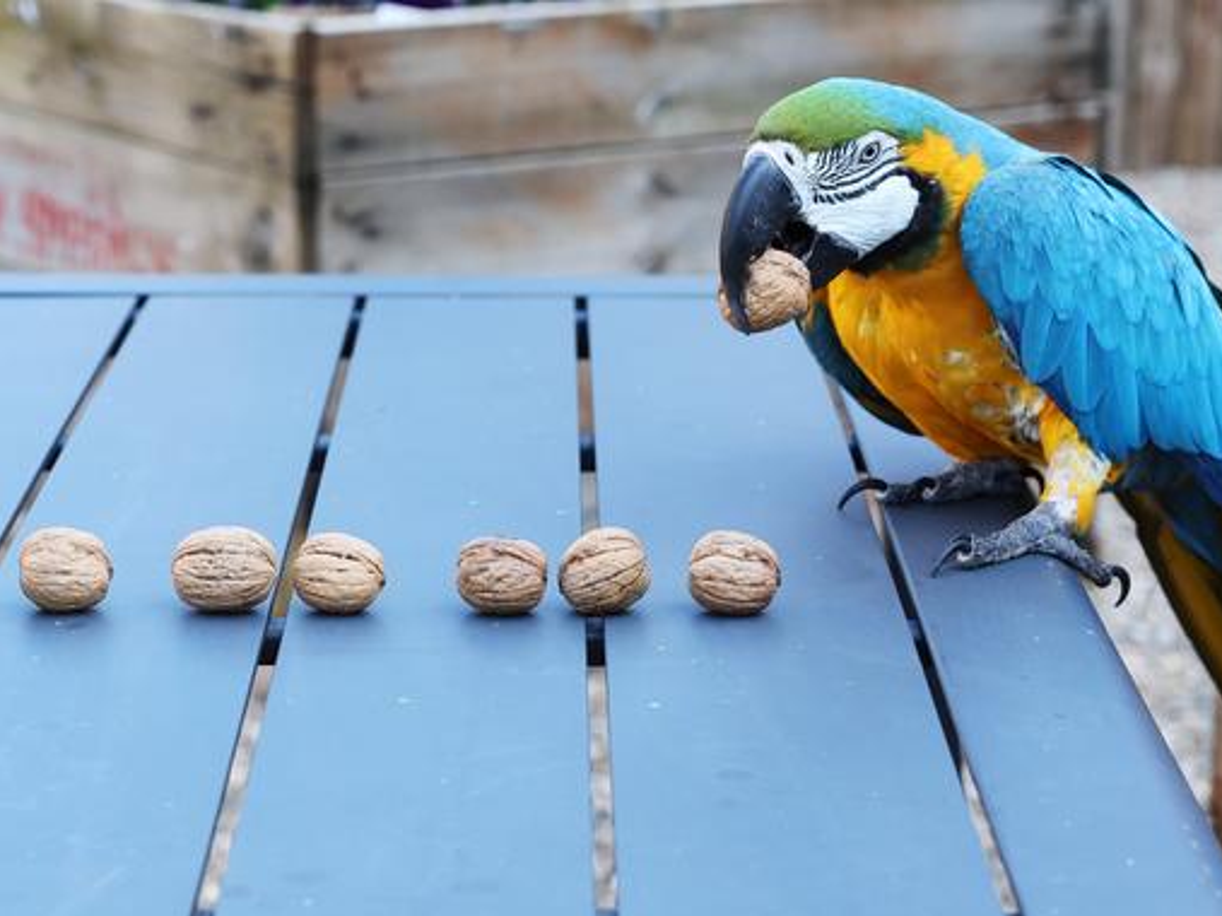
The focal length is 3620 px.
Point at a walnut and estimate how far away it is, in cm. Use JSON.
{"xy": [222, 570], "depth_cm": 142.8}
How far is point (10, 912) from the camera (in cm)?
120.9
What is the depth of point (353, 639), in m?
1.410
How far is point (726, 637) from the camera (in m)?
1.416
